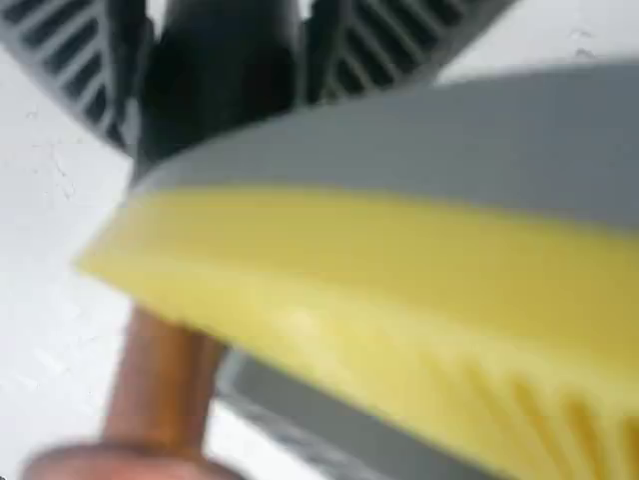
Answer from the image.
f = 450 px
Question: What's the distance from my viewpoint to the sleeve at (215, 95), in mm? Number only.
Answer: 76

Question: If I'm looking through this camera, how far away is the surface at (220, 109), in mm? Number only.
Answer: 76

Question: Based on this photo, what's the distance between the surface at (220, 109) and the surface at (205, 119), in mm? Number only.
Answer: 3

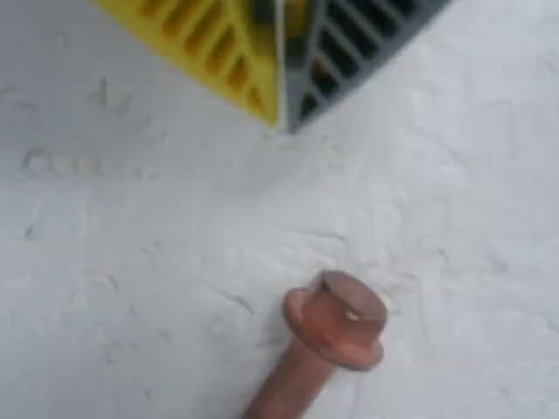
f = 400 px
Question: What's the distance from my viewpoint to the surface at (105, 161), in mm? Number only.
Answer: 170

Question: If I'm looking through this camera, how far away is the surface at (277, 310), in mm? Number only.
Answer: 156

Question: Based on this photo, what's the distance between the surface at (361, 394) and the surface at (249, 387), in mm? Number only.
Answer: 41

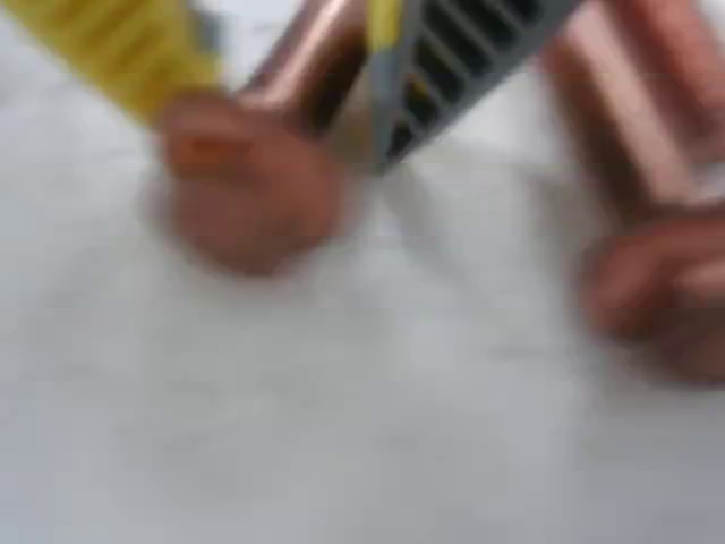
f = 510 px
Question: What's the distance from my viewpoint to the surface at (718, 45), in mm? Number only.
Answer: 86

